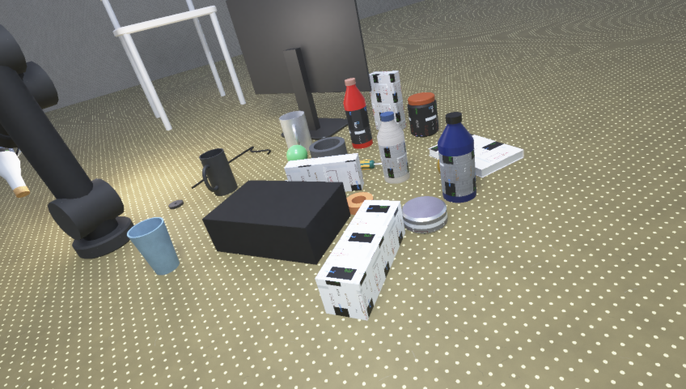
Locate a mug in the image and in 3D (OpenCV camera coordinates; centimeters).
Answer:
[296, 129], at (-14.0, -19.6, 115.6)

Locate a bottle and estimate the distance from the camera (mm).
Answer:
[357,116], 1076 mm

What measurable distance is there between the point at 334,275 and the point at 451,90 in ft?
3.578

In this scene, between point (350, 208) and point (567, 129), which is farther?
point (567, 129)

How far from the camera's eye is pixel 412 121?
1090 millimetres

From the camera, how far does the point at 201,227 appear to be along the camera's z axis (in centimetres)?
91.3

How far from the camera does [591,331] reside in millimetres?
470

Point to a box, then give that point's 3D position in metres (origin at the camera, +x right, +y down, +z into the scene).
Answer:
(328, 170), at (-0.033, -0.056, 0.893)

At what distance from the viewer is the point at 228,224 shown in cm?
74.1

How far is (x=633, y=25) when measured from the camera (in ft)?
5.498

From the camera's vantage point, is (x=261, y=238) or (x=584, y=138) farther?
(x=584, y=138)

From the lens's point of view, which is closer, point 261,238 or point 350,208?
point 261,238

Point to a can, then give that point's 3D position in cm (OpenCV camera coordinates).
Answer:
(425, 215), at (15.0, 3.8, 69.8)

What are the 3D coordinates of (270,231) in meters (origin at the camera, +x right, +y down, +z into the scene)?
(-0.132, 0.067, 0.699)

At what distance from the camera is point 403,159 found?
0.873m

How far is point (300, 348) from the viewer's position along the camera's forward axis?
0.540 meters

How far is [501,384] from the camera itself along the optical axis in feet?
1.432

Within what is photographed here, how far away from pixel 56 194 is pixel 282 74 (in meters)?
0.758

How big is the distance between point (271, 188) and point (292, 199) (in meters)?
0.088

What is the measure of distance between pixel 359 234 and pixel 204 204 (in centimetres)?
56.1

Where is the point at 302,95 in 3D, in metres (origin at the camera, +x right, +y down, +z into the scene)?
(-0.136, -0.330, 1.277)
